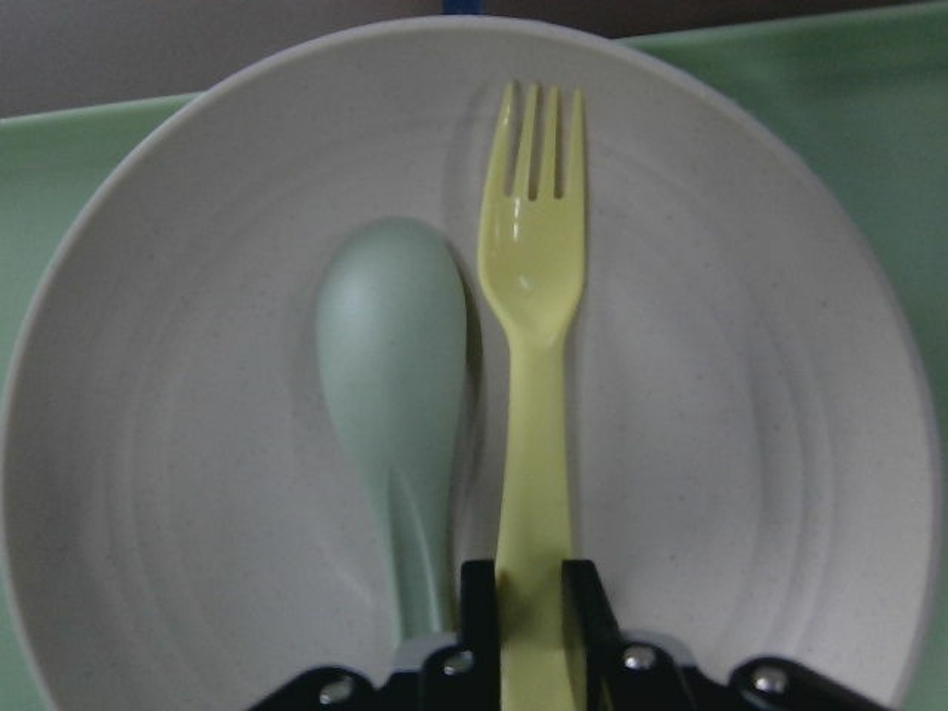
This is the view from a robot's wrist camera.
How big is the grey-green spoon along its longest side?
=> 3.4 inches
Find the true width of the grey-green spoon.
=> 1.2 inches
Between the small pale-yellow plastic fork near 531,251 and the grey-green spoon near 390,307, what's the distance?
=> 1.4 inches
